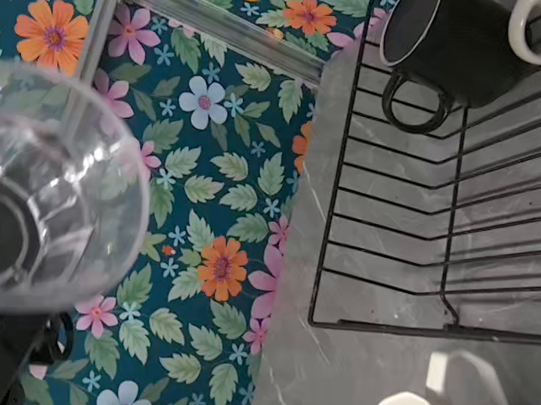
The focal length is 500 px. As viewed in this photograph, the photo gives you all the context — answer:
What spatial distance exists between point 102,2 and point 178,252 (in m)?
0.40

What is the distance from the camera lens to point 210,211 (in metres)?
0.88

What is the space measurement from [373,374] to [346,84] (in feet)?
1.45

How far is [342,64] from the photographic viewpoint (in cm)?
85.7

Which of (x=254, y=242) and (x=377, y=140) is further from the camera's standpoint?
(x=254, y=242)

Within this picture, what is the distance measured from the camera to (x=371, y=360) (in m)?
0.56

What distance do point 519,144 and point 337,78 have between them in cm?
41.9

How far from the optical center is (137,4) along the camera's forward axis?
34.12 inches

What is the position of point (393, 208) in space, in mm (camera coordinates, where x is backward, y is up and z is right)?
(-608, -8, 141)

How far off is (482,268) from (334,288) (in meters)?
0.23

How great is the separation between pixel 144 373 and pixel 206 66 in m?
0.51

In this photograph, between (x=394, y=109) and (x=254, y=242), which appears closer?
(x=394, y=109)

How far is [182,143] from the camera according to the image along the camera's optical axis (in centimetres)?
87.3

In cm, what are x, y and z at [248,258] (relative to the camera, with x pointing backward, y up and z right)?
(-89.5, -9.5, -4.0)

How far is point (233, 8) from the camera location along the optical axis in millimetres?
880

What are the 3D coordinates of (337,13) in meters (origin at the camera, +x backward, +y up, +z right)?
(-0.832, 0.278, 0.102)

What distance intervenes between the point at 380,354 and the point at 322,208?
264mm

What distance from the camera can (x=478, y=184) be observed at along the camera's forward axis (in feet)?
1.66

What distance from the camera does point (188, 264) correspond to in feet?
2.78

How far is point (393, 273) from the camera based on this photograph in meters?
0.57
